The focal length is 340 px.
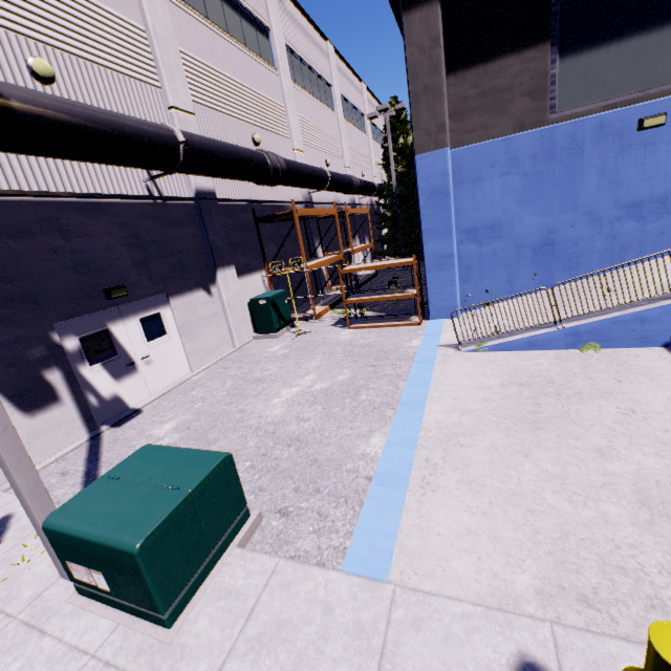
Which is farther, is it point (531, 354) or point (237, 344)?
point (237, 344)

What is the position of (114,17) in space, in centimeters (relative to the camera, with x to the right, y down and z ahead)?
(-558, -805, 848)

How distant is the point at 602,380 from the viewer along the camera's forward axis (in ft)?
19.8

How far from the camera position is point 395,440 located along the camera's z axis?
5.38 meters

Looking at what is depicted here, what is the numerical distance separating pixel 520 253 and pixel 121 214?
1111 centimetres

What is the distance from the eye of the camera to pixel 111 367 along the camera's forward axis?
26.5 ft

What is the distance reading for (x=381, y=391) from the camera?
23.4ft

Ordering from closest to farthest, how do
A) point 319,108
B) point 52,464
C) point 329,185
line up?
point 52,464 → point 329,185 → point 319,108

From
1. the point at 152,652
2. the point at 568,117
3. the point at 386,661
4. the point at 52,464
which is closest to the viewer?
the point at 386,661

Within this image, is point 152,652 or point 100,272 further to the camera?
point 100,272

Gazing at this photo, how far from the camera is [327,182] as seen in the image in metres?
17.0

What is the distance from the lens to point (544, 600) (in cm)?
291

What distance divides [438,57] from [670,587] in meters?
11.3

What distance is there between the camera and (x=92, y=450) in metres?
6.86

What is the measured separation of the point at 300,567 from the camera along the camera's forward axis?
348cm

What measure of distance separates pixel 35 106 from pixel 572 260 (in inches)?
499

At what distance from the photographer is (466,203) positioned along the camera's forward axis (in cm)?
1023

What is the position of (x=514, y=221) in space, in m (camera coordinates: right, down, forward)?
(5.30, -3.37, 9.95)

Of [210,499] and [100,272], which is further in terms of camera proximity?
[100,272]

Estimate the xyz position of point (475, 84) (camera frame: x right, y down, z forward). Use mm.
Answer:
(3836, -6882, 9195)

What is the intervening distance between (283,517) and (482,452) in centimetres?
289

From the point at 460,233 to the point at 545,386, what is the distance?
238 inches

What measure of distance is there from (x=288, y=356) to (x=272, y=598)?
7.33 meters
